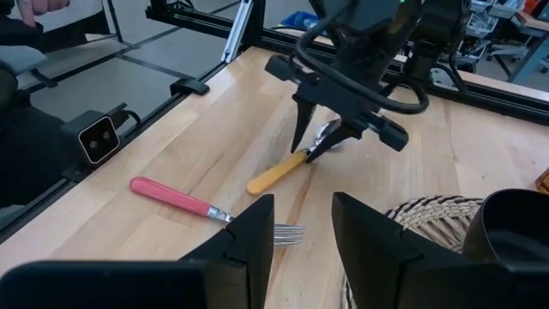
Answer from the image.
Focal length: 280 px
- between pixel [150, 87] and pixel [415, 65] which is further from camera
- Pixel [150, 87] is further away.
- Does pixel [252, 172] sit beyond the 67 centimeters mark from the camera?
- No.
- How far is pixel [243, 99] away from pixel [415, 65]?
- 35.5 centimeters or so.
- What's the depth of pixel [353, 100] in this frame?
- The camera is 27.1 centimeters from pixel [353, 100].
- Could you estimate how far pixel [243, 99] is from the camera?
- The depth is 46.7 centimeters.
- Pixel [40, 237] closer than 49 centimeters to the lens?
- Yes.
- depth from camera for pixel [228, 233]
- Around 7.0 centimeters.
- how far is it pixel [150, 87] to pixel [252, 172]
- The distance is about 202.4 centimeters.
